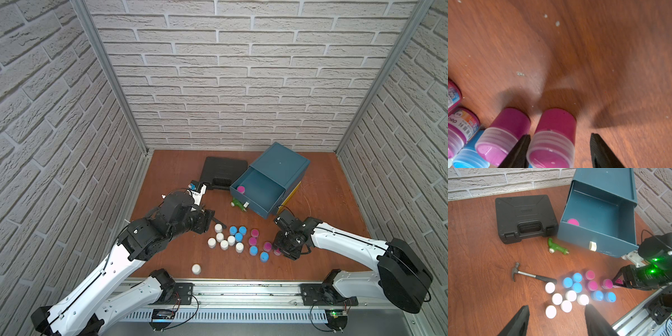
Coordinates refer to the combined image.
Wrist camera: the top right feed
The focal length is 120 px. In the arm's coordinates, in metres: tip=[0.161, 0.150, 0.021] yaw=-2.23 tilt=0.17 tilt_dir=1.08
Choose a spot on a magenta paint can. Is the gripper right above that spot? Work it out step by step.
Magenta paint can: at (555, 126)
Where the gripper would land: (563, 142)
Offset right in the image ≈ -0.006 m
Offset up in the image ≈ 0.022 m
Image right, in the arm's axes = (cos(yaw), sin(yaw)) = (cos(-2.23), sin(-2.23)) = (-0.612, -0.790)
Image up, in the arm's axes = (-sin(yaw), cos(yaw)) = (0.790, -0.612)
Move = offset right · image right + offset up · image up = -0.006 · (-0.612, -0.790) + 0.022 · (0.790, -0.612) = (0.021, -0.009) m
Target = tip + move = (0.161, 0.150) + (0.021, -0.009) = (0.182, 0.141) m
Distance to move = √(0.021² + (-0.009)²) = 0.023 m
Lined up (within 0.02 m)? 0.023 ≥ 0.02, so no
